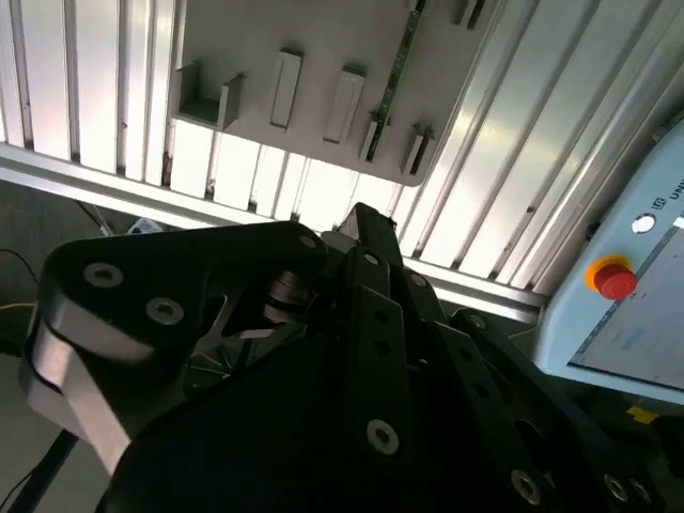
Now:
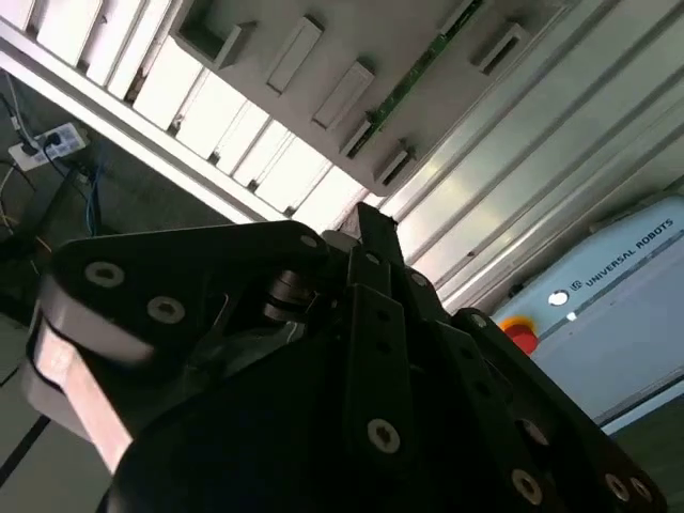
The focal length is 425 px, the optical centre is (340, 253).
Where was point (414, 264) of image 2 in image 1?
[475, 239]
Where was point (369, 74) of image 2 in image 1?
[358, 77]
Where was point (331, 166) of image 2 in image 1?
[358, 174]
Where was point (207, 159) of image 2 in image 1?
[247, 210]
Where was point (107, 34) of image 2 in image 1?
[130, 136]
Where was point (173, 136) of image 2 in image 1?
[211, 200]
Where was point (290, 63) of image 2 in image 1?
[284, 97]
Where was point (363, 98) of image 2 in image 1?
[362, 101]
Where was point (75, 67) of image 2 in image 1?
[115, 174]
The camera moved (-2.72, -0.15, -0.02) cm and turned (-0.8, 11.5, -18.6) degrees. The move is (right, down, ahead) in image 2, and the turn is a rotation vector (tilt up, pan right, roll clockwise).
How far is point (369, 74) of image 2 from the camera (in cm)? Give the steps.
Same point in image 1: (358, 77)
Lens distortion: small
Corrected for the turn = (358, 77) rotated by (0.8, -11.5, 18.6) degrees = (330, 72)
Parallax in x = 330 - 369 = -39 px
Pixels from centre = 330 - 340 = -10 px
Depth = (focal length · move right - pixels from centre · move ahead) / parallax = (425 · (-2.72) - (-10) · (-0.02)) / (-39) = (-1156 - 0.2) / (-39) = -1156.2 / (-39) = 29.6 cm
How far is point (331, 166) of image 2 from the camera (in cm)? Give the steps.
Same point in image 1: (358, 174)
Lens distortion: small
Corrected for the turn = (358, 174) rotated by (0.8, -11.5, 18.6) degrees = (299, 164)
Parallax in x = 299 - 331 = -32 px
Pixels from centre = 299 - 340 = -41 px
Depth = (focal length · move right - pixels from centre · move ahead) / parallax = (425 · (-2.72) - (-41) · (-0.02)) / (-32) = (-1156 - 0.82) / (-32) = -1156.82 / (-32) = 36.2 cm
